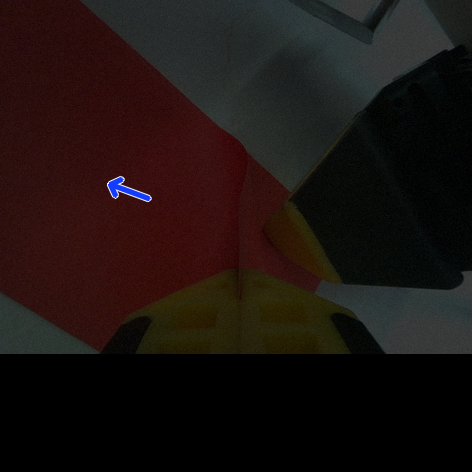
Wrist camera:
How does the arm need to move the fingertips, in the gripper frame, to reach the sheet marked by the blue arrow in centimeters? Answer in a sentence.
From the current fingertip position, the sheet marked by the blue arrow is reached by moving 5.1 centimetres left, 2.0 centimetres up and 3.1 centimetres forward.
